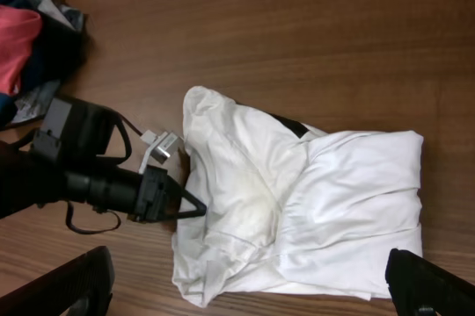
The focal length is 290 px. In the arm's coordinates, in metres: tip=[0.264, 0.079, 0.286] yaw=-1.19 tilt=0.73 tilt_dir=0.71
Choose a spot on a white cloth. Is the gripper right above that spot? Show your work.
White cloth: at (308, 196)
Going straight down, the gripper lands at: (317, 239)
Offset right in the image ≈ -0.008 m
Offset up in the image ≈ 0.052 m
Image right, in the arm's axes = (cos(yaw), sin(yaw)) = (cos(-1.19), sin(-1.19)) = (0.372, -0.928)
Image up, in the arm's axes = (-sin(yaw), cos(yaw)) = (0.928, 0.372)
Move = offset right × image right + offset up × image up = -0.008 × (0.372, -0.928) + 0.052 × (0.928, 0.372) = (0.045, 0.027) m
New position = tip + move = (0.264, 0.079) + (0.045, 0.027) = (0.309, 0.106) m
Distance to move = √(0.045² + 0.027²) = 0.052 m
Lined up (within 0.02 m)? 0.052 ≥ 0.02, so no
